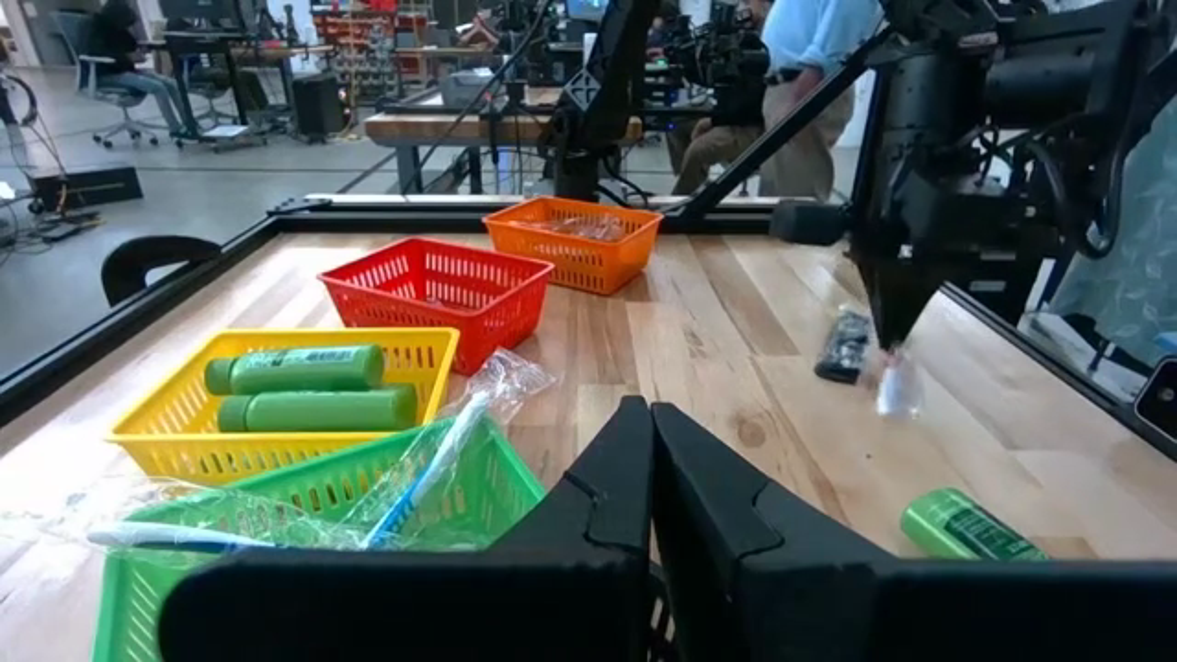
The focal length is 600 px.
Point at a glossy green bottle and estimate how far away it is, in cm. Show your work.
Location: (300, 368)
Opposite edges: (204, 375), (383, 366)
Apparent span = √((383 - 204)² + (375 - 366)²) = 179 px
Physical span ≈ 11.2 cm
Distance = focal length · physical span / apparent span = 600 · 11.2 / 179 = 37.5 cm
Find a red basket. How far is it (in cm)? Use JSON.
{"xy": [427, 284], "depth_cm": 57.9}
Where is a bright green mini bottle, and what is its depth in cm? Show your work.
Location: (304, 410)
Opposite edges: (217, 416), (416, 406)
Apparent span = √((416 - 217)² + (416 - 406)²) = 199 px
Physical span ≈ 11.1 cm
Distance = focal length · physical span / apparent span = 600 · 11.1 / 199 = 33.5 cm
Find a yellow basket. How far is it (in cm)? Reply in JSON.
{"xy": [166, 433], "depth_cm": 33.0}
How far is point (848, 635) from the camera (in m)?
0.037
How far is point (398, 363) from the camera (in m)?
0.395
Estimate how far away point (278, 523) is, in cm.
25.0
